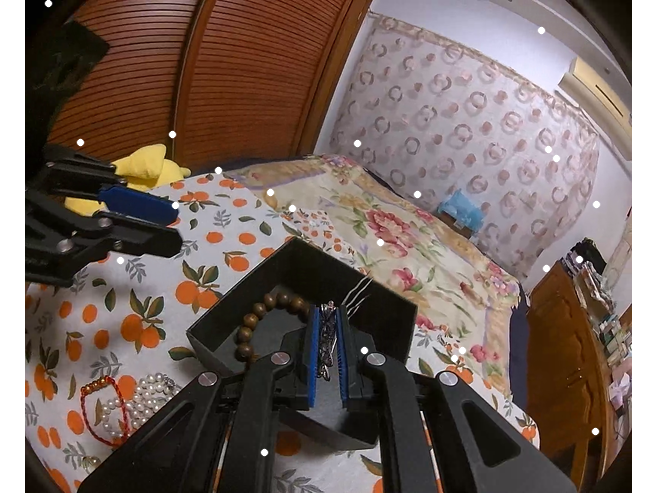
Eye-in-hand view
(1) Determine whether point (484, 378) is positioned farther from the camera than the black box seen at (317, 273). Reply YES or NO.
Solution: YES
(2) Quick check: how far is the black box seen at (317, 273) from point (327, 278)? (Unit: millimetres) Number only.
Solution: 10
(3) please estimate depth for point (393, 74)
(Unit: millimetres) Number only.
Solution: 1475
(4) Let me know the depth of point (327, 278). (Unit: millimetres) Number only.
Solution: 207
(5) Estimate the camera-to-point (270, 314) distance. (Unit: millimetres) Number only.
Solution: 203
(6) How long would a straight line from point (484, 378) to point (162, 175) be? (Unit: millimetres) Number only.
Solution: 1098
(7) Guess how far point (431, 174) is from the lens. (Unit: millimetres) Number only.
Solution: 1718
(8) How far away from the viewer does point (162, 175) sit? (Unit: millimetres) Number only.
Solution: 484
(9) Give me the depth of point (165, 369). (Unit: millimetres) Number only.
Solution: 135
